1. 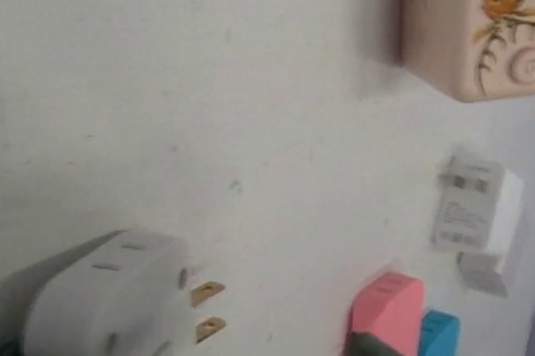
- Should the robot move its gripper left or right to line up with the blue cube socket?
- Right
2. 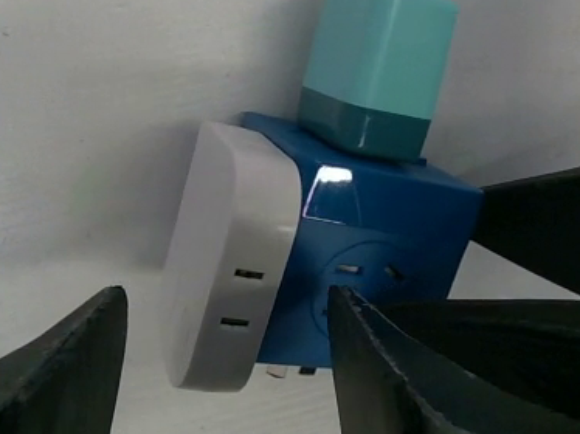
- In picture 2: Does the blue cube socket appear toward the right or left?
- Right
